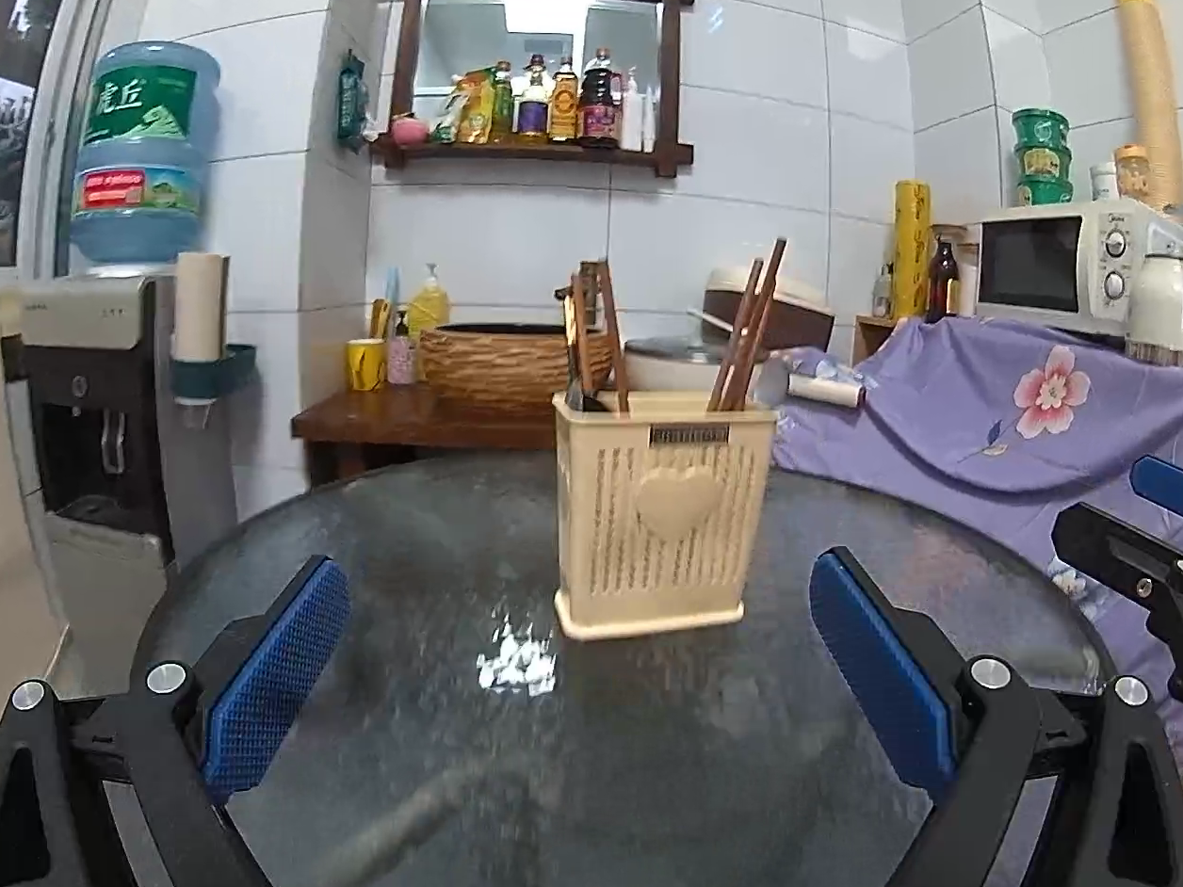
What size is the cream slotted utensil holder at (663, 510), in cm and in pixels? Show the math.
Actual size ≈ 17.2 cm
Opposite edges: (664, 391), (667, 629)
Apparent size = √((667 - 664)² + (629 - 391)²) = 238 px
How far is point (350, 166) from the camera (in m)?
1.152
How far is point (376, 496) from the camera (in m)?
0.610
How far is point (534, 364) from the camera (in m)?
0.979
